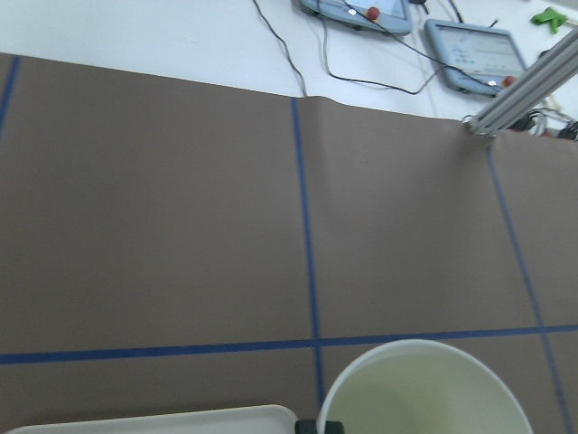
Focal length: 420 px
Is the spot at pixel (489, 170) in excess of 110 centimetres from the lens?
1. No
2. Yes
1. No
